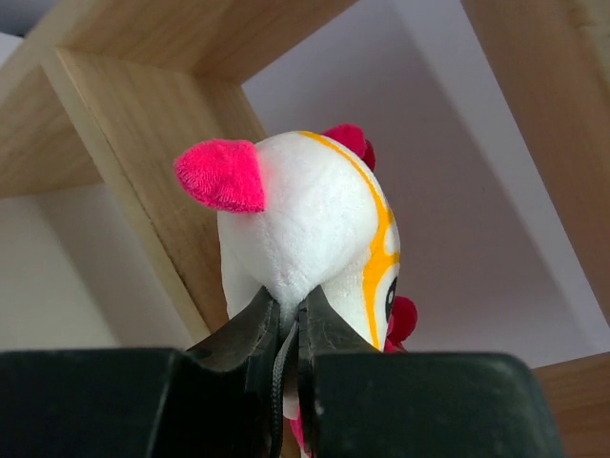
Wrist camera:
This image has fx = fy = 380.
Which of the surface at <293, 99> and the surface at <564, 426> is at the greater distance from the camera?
surface at <293, 99>

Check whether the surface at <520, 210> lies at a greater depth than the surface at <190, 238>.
yes

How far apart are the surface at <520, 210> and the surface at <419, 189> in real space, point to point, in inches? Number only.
4.1

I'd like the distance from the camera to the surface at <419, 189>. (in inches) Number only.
16.3

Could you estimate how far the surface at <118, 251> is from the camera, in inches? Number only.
17.0

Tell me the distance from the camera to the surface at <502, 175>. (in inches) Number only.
15.2

